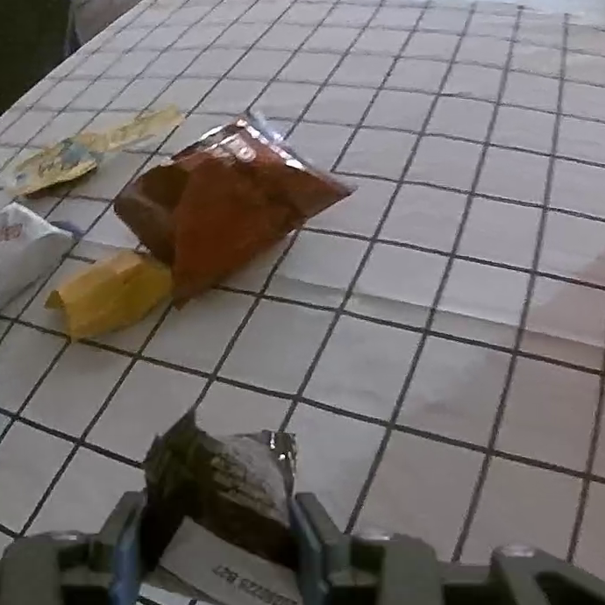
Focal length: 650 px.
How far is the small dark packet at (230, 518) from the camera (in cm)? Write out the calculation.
True size: about 2.7 cm
Endpoints: (145, 515), (289, 521)
Apparent size = sqrt((289 - 145)^2 + (521 - 515)^2) = 144 px
Distance = focal length * true size / apparent size = 650 * 2.7 / 144 = 12.2 cm
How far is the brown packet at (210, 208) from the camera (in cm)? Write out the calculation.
True size: about 8.0 cm
Endpoints: (148, 250), (294, 152)
Apparent size = sqrt((294 - 148)^2 + (250 - 152)^2) = 176 px
Distance = focal length * true size / apparent size = 650 * 8.0 / 176 = 29.5 cm
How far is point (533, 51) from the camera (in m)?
0.38
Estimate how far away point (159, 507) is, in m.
0.12
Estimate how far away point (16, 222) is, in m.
0.34
